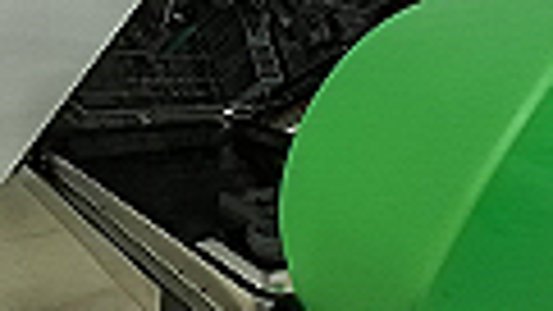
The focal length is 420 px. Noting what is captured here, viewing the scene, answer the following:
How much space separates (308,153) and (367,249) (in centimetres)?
2.9

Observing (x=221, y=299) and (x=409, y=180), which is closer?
(x=409, y=180)

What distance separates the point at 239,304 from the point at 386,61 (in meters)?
0.282

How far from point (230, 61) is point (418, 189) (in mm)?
952

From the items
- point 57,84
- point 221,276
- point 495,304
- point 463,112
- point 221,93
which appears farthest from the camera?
point 221,93

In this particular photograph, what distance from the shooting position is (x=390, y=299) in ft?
0.270

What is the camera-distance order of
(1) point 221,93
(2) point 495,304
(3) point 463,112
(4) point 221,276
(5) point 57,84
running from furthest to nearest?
(1) point 221,93 > (5) point 57,84 > (4) point 221,276 > (2) point 495,304 > (3) point 463,112

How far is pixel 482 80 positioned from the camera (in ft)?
0.254

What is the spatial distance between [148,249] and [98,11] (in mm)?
240

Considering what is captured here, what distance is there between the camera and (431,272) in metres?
0.077

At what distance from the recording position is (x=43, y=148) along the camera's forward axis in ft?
2.108

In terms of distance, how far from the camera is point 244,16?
0.936m

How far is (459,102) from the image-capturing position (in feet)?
0.257

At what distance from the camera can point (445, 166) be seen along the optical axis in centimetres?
7.6

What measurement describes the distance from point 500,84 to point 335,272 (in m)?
0.049

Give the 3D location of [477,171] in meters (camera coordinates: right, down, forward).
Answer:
(0.033, 0.003, 0.072)

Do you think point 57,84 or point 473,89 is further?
point 57,84

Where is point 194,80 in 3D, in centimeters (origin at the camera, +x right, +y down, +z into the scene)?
(-20.3, -18.6, 99.9)

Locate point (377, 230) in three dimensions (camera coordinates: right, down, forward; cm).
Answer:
(2.0, 1.5, 8.5)

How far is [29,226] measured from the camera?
84.6 cm

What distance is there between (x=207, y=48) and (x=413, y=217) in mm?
990

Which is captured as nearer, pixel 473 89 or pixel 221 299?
pixel 473 89

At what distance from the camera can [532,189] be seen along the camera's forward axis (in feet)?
0.529
